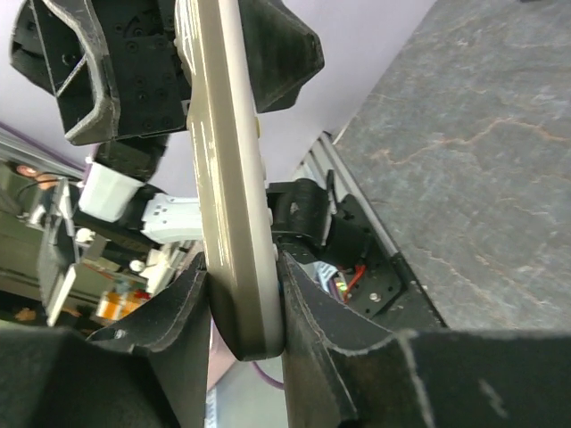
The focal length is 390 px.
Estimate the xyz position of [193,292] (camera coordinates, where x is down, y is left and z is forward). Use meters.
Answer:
(0.021, 0.024, 0.099)

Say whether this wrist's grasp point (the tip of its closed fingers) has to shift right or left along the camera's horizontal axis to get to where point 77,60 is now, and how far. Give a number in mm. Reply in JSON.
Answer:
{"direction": "left", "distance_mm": 85}

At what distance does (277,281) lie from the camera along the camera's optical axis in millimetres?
112

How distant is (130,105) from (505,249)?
335 mm

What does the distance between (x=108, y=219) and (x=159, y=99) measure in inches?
14.30

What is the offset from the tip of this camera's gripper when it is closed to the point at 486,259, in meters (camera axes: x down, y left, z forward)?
(0.025, -0.200, 0.224)

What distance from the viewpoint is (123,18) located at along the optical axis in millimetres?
200

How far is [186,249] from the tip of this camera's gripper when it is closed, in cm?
112.8

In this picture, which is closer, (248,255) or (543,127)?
(248,255)

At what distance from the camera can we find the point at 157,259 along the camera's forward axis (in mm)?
1352

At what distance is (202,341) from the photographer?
3.81 inches

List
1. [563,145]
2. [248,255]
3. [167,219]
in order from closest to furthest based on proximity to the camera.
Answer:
[248,255] < [563,145] < [167,219]

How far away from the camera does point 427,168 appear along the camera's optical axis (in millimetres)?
484

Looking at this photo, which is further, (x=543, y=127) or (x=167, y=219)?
(x=167, y=219)

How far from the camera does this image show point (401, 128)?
556 millimetres

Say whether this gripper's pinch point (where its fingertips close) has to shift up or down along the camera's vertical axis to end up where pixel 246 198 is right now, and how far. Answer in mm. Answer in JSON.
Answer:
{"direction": "up", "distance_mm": 22}

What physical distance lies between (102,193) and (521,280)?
439mm

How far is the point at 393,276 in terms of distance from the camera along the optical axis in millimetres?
451

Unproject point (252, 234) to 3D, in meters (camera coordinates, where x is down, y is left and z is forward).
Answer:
(0.006, 0.010, 0.110)

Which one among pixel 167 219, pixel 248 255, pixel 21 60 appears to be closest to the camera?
pixel 248 255

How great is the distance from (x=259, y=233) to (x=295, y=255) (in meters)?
0.352

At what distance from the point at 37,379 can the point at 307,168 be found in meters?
0.727

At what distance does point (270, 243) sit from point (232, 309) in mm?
22

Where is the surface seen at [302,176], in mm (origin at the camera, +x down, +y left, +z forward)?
(-75, -31, 765)

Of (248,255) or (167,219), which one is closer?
(248,255)

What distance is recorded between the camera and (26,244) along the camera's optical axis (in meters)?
4.392

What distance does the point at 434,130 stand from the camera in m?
0.499
